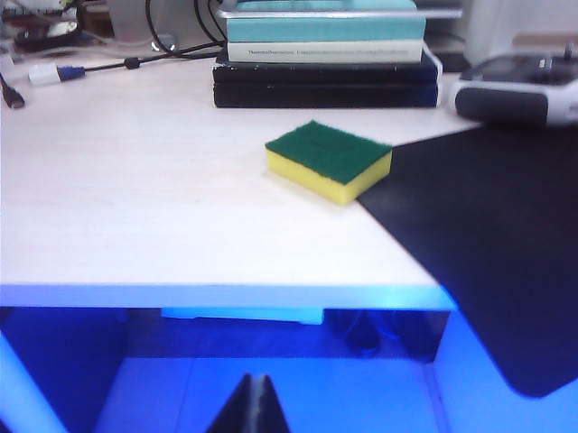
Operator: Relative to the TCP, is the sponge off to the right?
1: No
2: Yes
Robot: 2: Yes
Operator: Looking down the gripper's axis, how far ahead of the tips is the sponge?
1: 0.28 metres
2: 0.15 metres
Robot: 1: 0.28 metres
